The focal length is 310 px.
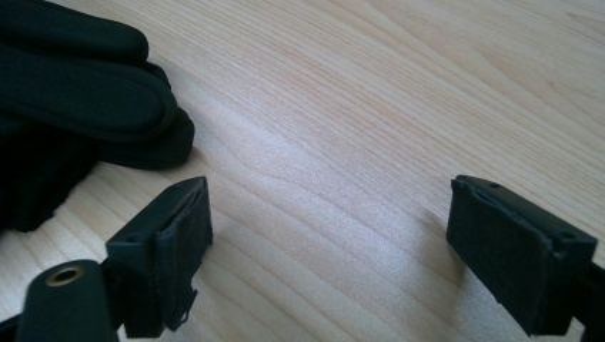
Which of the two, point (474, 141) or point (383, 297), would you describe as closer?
point (383, 297)

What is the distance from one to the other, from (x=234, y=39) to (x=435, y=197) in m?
0.12

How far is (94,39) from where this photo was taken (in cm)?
10.6

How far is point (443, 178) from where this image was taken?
0.374 feet

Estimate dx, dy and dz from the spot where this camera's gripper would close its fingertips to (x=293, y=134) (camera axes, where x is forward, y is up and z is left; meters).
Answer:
(0.010, 0.021, 0.012)

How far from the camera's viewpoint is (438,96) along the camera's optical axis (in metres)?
0.13

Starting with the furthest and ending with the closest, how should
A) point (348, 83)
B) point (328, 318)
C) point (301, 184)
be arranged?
point (348, 83) > point (301, 184) > point (328, 318)

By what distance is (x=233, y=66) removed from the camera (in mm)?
140

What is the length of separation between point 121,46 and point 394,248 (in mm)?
117

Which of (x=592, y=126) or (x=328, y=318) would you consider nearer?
(x=328, y=318)

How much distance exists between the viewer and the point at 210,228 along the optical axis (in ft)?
0.32

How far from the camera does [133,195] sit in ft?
0.36

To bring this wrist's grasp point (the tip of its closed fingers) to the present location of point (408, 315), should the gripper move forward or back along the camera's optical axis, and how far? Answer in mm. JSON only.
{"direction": "back", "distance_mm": 21}

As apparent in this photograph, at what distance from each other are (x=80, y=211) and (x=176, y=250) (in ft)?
0.22

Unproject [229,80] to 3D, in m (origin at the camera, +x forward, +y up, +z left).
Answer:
(0.136, 0.040, 0.032)

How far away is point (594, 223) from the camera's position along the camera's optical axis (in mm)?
107

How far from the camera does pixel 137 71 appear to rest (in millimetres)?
109

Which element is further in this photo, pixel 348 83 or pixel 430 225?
pixel 348 83

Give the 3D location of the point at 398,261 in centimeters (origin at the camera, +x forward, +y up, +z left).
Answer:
(9.9, -2.9, -3.1)

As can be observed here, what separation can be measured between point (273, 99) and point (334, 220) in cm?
5.8

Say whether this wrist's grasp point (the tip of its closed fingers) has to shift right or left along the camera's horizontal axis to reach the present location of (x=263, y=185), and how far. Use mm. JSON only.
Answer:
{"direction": "left", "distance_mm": 23}

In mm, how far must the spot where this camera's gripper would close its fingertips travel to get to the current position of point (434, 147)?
46

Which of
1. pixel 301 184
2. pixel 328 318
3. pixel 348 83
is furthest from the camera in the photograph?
pixel 348 83

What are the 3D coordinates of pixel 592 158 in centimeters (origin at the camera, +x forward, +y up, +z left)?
(11.9, 0.5, -11.2)

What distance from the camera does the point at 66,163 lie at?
4.17 inches

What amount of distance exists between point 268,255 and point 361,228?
0.105ft

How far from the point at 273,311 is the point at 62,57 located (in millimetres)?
110
